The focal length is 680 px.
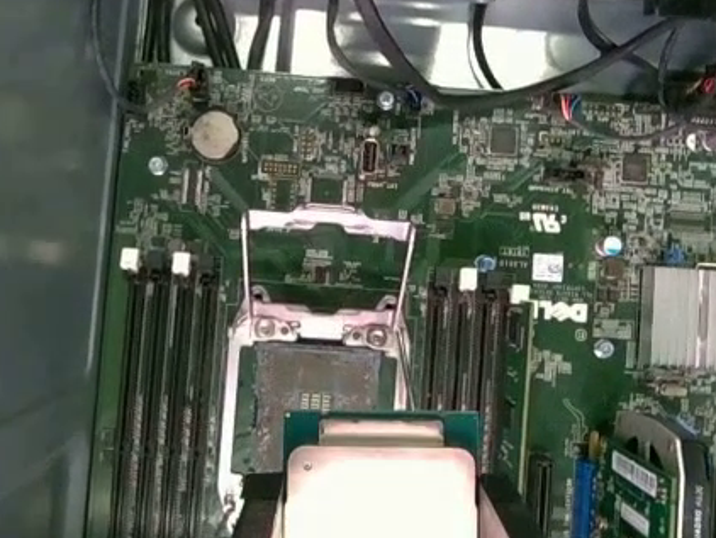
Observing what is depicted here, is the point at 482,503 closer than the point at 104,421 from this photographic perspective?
Yes

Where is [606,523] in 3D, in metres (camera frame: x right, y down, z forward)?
(0.095, 0.097, 0.266)

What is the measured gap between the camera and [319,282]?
0.28 m

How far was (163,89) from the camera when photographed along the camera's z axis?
0.28m

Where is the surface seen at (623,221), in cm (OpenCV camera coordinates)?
(11.4, -2.1, 29.1)

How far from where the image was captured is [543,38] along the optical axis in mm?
302

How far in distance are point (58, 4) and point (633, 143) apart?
233 millimetres

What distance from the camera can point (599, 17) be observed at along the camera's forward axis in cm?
30.3

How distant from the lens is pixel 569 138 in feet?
0.95

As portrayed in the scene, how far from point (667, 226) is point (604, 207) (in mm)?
29

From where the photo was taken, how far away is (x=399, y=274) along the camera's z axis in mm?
287

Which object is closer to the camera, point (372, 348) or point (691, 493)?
point (691, 493)

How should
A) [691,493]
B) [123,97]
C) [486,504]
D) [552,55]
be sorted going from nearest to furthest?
[486,504] → [691,493] → [123,97] → [552,55]

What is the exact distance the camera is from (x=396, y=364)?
0.28 metres

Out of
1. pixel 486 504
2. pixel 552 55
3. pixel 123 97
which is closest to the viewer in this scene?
pixel 486 504

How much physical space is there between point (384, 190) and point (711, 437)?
175 millimetres

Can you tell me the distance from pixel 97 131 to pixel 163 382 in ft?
0.35

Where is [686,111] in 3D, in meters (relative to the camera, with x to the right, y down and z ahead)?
(0.140, -0.068, 0.286)

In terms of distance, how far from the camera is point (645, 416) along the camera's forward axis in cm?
24.7

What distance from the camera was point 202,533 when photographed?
283 mm

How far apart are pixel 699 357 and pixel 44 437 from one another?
25.6cm

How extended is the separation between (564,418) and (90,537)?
0.20 m

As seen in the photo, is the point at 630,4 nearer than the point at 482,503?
No
